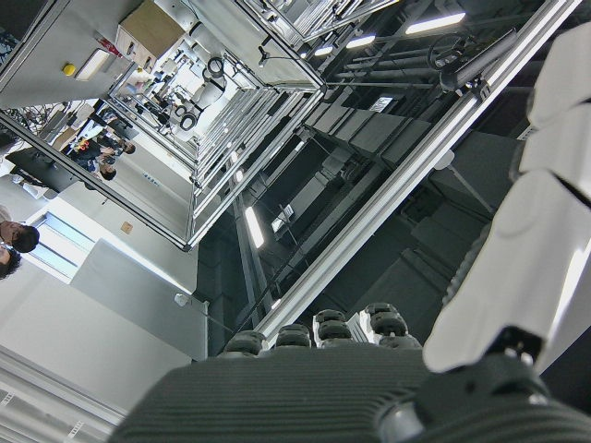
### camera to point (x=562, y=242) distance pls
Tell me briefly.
0.081 metres or so.

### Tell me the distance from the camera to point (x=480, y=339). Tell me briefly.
Approximately 0.081 metres.

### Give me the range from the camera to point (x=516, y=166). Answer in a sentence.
Point (x=516, y=166) sits about 0.100 metres away.

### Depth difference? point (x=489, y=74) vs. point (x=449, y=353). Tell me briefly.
0.545 metres farther.

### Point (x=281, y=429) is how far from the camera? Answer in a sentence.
That's 0.083 metres.

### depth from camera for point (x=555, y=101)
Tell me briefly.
Close to 0.102 metres.

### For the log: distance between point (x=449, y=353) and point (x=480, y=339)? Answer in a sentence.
I get 0.007 metres.

